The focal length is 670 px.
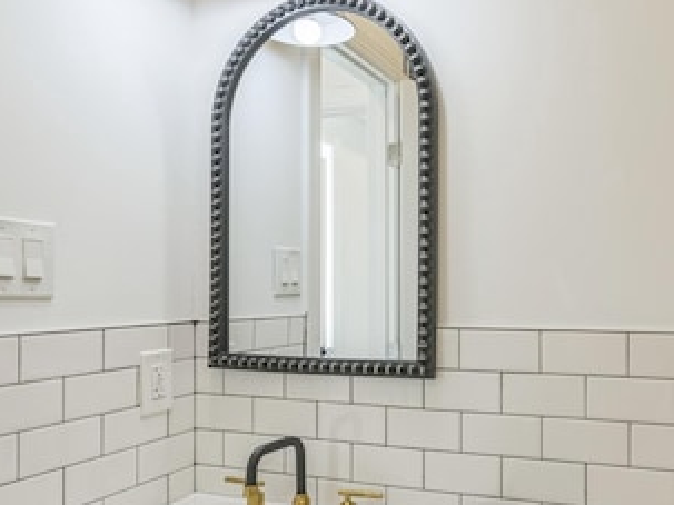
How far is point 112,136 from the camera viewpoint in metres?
1.43

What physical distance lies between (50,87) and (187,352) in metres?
0.58

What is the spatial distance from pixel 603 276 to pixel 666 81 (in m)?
0.36

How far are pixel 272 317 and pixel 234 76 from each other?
519mm

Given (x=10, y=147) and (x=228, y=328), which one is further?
(x=228, y=328)

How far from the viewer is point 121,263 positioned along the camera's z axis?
1.43 metres

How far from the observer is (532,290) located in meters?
1.20

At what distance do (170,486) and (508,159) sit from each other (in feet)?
3.24

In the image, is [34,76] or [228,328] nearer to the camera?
[34,76]

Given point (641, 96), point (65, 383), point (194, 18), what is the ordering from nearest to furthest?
point (641, 96), point (65, 383), point (194, 18)

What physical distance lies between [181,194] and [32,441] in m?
0.57

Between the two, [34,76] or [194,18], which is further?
[194,18]

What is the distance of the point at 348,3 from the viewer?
1397 mm

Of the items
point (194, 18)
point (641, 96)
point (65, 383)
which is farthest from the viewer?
point (194, 18)

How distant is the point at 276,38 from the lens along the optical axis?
4.93 feet

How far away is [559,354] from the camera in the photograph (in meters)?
1.16

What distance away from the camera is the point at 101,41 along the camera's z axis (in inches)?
56.0

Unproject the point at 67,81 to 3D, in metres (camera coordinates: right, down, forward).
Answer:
(-0.46, -0.30, 1.35)

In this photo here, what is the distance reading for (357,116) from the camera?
4.60 feet

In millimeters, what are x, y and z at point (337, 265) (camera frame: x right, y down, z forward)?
(10, 30, 1408)

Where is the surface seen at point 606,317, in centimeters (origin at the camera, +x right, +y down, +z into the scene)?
(48, 12, 112)

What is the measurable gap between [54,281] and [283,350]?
44 centimetres

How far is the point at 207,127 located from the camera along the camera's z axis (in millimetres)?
1584
